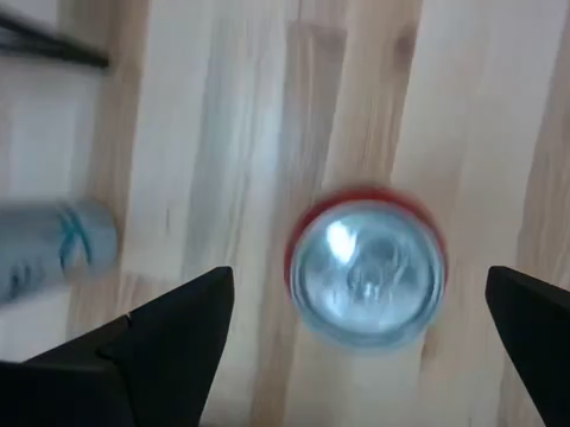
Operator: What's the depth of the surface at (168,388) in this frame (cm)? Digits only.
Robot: 7.4
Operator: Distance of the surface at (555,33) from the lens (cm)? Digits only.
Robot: 23.1
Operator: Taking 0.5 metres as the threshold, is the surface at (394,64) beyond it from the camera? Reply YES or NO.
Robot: NO.
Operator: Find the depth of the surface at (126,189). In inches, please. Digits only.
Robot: 10.3
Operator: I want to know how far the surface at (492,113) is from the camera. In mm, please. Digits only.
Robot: 238
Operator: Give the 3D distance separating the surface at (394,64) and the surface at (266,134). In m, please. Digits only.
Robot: 0.094
